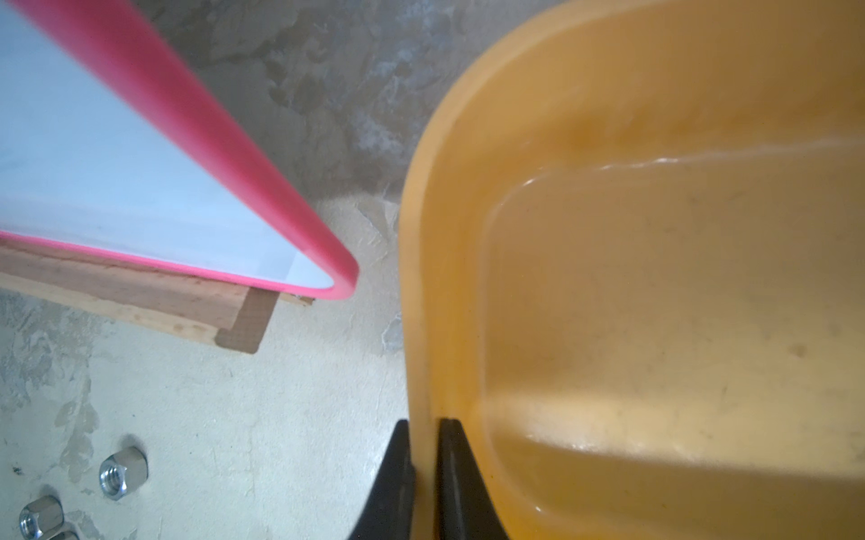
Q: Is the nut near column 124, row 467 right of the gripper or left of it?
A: It's left for the nut near column 124, row 467.
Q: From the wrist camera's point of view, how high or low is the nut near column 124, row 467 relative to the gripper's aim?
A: 11.7 centimetres down.
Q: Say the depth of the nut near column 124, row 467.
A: 20.5 centimetres or so.
